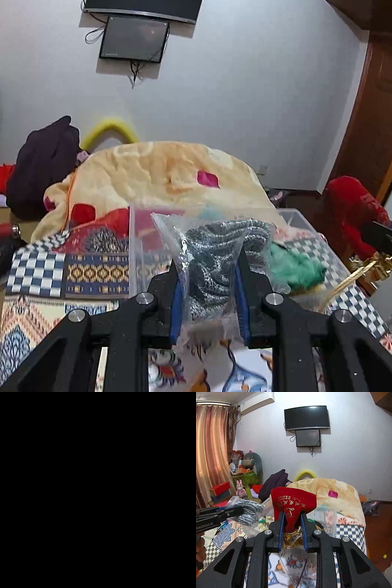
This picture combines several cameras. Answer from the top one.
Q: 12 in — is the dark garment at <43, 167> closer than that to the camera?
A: No.
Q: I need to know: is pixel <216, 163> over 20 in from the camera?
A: Yes.
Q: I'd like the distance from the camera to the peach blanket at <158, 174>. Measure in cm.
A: 78.3 cm.
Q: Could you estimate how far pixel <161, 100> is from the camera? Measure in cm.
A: 143.8 cm.
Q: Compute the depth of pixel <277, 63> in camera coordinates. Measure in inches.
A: 58.7 in.
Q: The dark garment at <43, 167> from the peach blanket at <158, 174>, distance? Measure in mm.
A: 416 mm.
